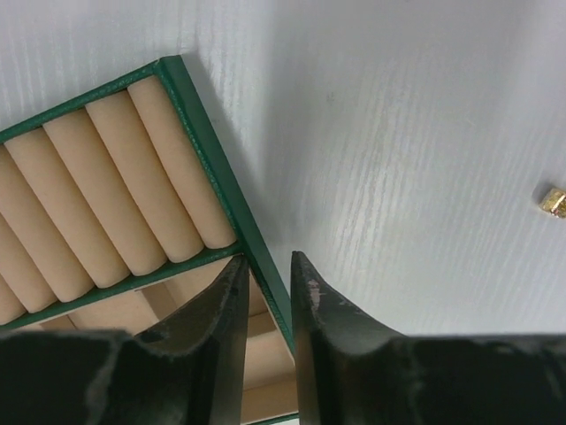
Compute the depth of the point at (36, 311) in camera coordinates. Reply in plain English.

Roughly 6.4 in.

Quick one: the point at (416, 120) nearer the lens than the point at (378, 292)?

Yes

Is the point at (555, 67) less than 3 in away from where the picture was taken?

No

